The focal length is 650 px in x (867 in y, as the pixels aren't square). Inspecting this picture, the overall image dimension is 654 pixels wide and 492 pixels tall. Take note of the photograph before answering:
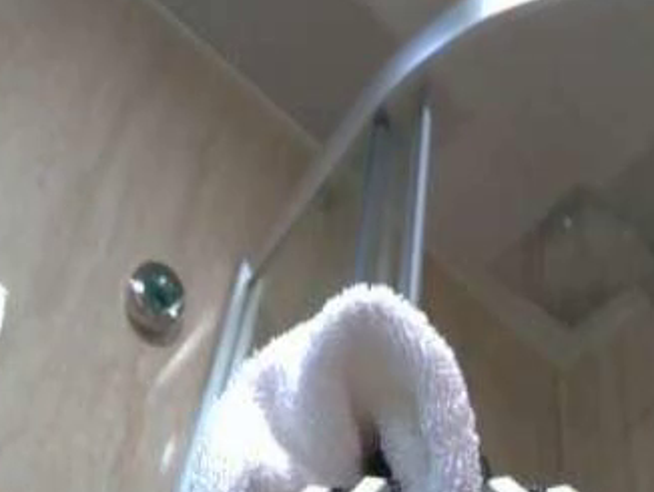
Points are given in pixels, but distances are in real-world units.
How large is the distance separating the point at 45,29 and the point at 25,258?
1.154 feet

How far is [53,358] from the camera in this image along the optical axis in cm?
93.2

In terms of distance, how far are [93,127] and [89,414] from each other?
0.389m

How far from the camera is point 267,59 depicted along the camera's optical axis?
1.330m

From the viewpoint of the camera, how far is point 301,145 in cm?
140.3

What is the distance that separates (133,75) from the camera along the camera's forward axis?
1232mm

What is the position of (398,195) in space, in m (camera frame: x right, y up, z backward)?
(0.088, 0.045, -0.786)

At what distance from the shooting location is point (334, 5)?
4.057 feet

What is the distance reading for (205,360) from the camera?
1062 millimetres

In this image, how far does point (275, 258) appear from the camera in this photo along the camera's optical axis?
1.091 m

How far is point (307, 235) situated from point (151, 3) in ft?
1.807

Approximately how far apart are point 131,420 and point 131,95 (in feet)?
1.537

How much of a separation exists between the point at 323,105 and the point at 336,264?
0.487 m

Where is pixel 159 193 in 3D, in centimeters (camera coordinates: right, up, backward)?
(-28.2, 6.6, -114.9)

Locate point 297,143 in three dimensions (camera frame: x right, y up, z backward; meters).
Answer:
(-0.058, 0.163, -1.402)

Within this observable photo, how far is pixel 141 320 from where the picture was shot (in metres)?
1.020

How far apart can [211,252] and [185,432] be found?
26.4cm

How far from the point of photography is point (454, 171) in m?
1.335
